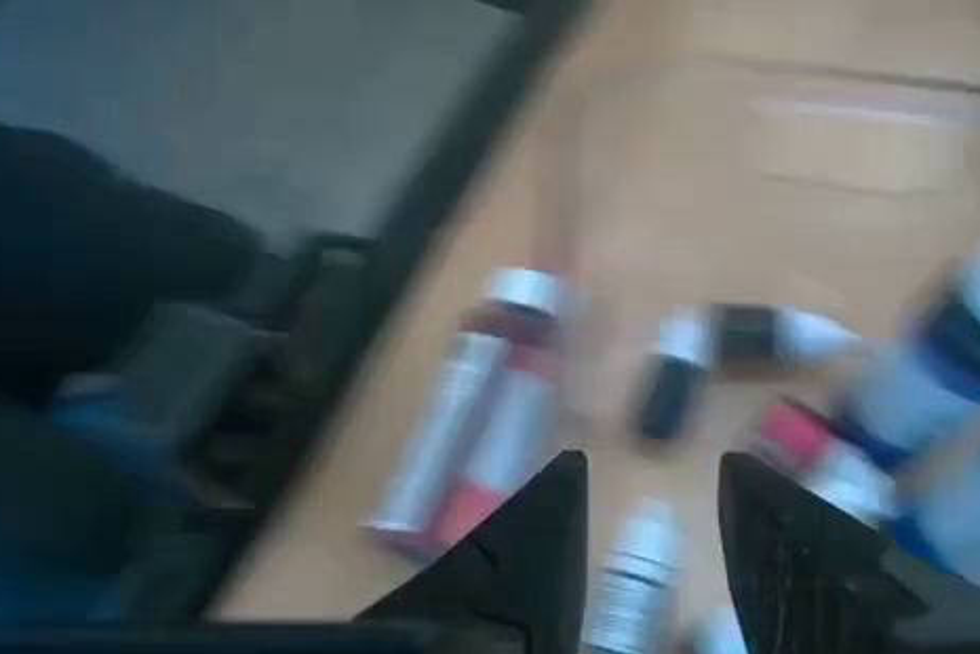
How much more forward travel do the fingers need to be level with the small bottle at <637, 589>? Still 72 mm.
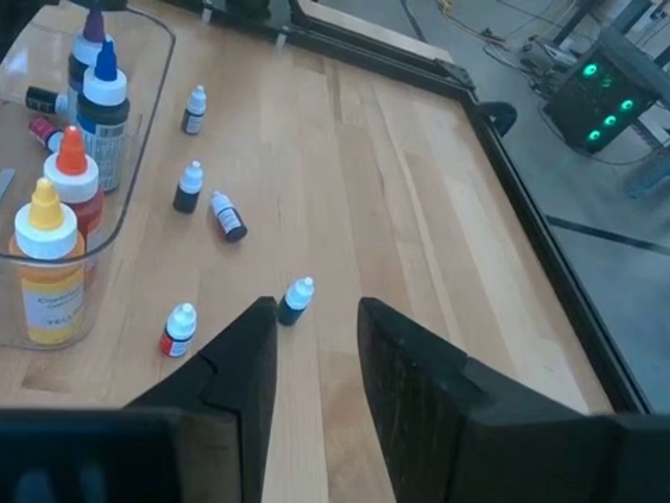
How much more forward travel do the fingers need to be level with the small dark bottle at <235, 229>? Still 250 mm.
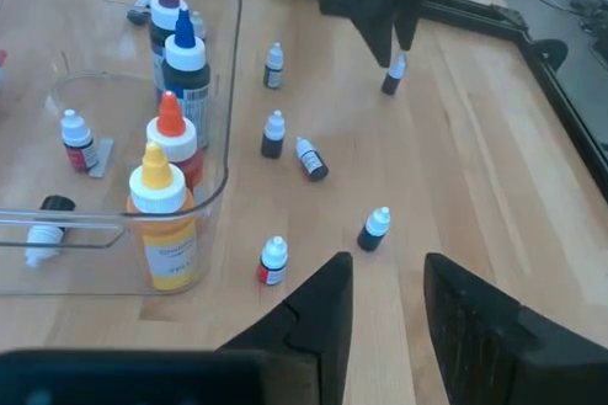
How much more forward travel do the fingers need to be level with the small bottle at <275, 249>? Still 150 mm.
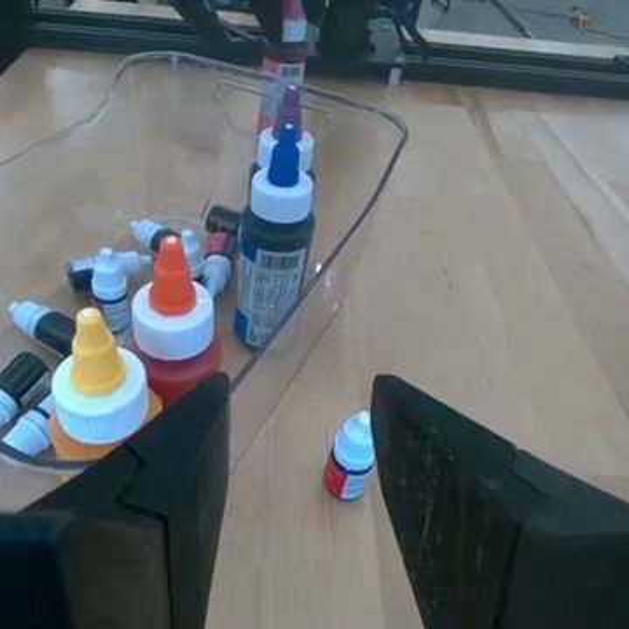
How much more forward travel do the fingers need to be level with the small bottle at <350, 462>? Still 98 mm.
